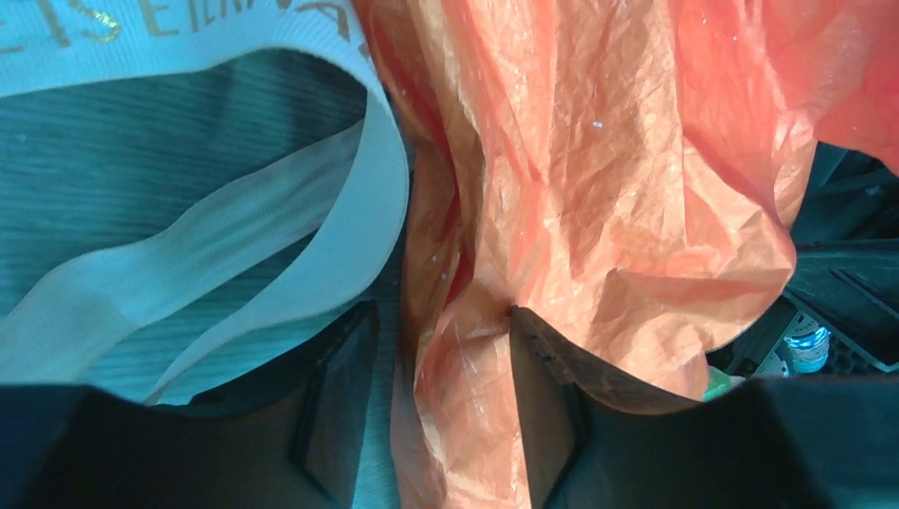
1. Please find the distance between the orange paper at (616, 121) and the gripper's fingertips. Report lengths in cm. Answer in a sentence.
The gap from the gripper tips to the orange paper at (616, 121) is around 7.8cm.
